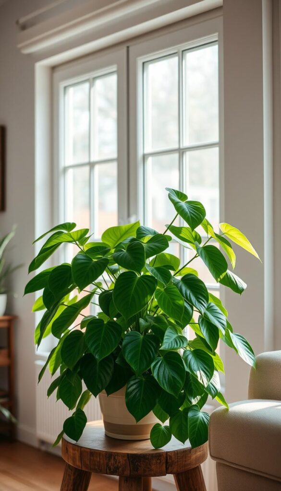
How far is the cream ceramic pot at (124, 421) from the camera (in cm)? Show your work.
Endpoints: (102, 420), (159, 420)
Physical span ≈ 16.9 cm
Span in pixels = 159 − 102 = 57 px
Focal length ≈ 550 px
Depth = focal length × physical span ÷ span in pixels = 550 × 16.9 ÷ 57 = 163.1 cm
